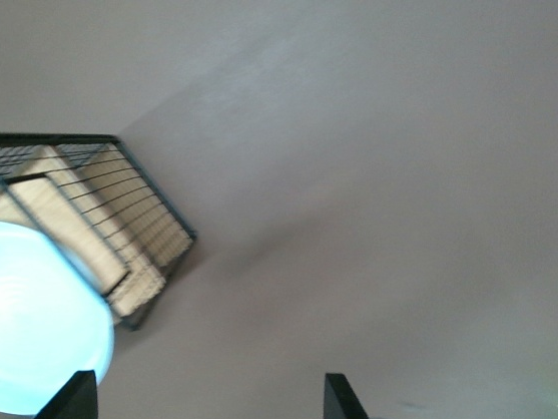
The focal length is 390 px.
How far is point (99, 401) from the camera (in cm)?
56.4
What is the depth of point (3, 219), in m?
0.324
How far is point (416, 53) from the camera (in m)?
0.422
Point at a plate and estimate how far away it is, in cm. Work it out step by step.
Location: (11, 321)
Edge pixels: (15, 225), (15, 413)
Apparent span = 413 - 225 = 188 px
Physical span ≈ 16.8 cm
Distance from the camera = focal length · physical span / apparent span = 390 · 16.8 / 188 = 34.9 cm
